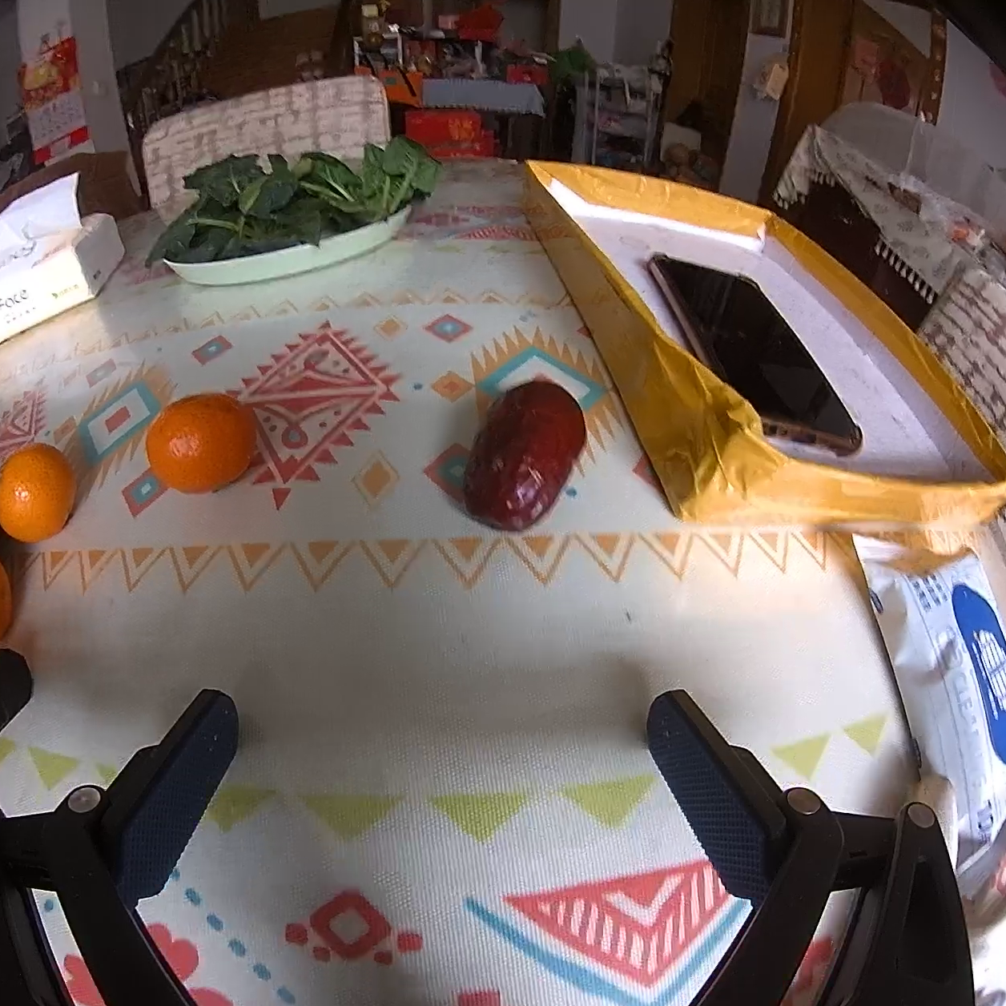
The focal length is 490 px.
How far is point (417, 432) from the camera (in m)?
0.165
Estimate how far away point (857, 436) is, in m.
0.153
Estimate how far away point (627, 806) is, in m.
0.099
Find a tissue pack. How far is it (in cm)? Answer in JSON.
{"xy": [69, 272], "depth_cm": 23.2}
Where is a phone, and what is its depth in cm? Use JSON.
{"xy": [731, 327], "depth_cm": 19.2}
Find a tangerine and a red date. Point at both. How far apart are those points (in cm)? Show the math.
Tangerine: at (202, 439), depth: about 13.0 cm
Red date: at (531, 439), depth: about 12.5 cm
Offset in the image plane: about 9.4 cm
Depth offset = 13.0 - 12.5 = 0.5 cm
Straight-line distance = sqrt(offset in the image plane^2 + depth offset^2) = sqrt(9.4^2 + 0.5^2) = 9.4 cm
